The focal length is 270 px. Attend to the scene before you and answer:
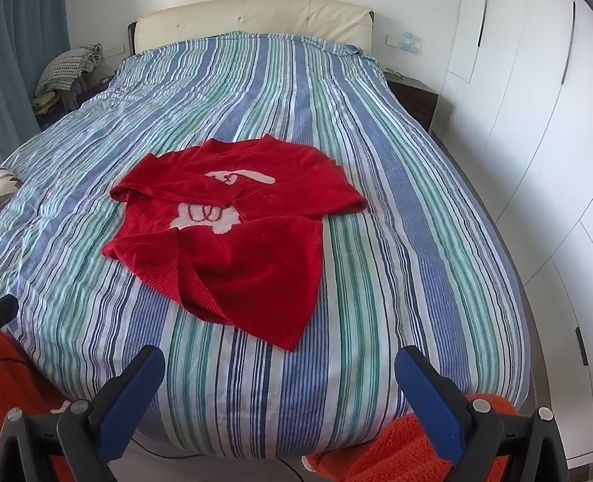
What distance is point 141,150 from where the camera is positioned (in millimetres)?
598

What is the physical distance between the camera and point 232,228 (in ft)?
1.240

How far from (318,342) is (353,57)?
163.1 cm

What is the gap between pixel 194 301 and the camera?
303mm

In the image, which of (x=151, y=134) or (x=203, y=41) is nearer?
(x=151, y=134)

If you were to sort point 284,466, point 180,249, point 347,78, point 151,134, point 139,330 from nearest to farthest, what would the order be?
point 139,330 → point 180,249 → point 284,466 → point 151,134 → point 347,78

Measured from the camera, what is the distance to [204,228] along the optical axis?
1.258 feet

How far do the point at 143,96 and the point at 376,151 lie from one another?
1101mm

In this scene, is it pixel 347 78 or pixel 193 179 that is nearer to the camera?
pixel 193 179

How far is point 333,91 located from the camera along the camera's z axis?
97.6cm

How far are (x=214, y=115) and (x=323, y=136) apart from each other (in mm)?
356

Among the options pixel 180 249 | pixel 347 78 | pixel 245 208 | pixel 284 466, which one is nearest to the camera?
pixel 180 249

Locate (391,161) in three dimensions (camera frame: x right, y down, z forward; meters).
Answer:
(0.213, -0.182, 0.566)

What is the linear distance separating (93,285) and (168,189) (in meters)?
0.221

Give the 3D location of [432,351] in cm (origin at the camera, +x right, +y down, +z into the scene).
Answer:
(17.6, 13.4, 29.2)

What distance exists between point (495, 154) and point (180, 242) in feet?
4.943

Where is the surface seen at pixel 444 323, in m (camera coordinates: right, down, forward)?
(0.205, 0.106, 0.320)

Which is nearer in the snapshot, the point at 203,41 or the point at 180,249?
the point at 180,249

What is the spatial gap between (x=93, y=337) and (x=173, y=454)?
1.586 ft

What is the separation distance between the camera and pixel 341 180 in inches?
18.80

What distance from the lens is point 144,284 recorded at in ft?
1.081

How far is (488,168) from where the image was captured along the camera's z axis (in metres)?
1.171

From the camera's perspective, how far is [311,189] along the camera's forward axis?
0.471m
